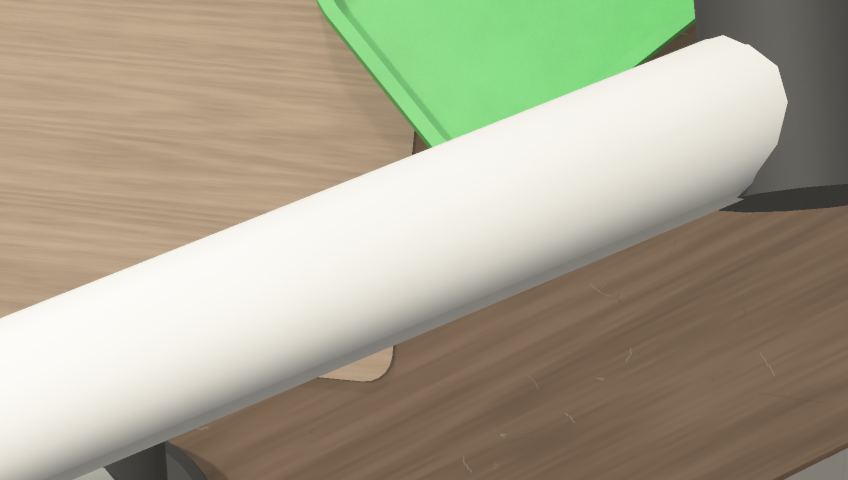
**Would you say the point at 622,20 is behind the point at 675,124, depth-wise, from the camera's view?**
Yes

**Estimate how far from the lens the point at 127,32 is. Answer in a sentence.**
Judging by eye, the point at 127,32 is 4.6 ft from the camera.

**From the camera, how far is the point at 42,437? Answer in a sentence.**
The point at 42,437 lies at roughly 3.1 ft from the camera.

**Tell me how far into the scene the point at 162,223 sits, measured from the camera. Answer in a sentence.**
The point at 162,223 has a depth from the camera of 4.6 ft.

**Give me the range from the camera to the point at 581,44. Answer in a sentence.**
Relative to the camera, the point at 581,44 sits at a depth of 4.6 ft.

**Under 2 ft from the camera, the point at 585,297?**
No

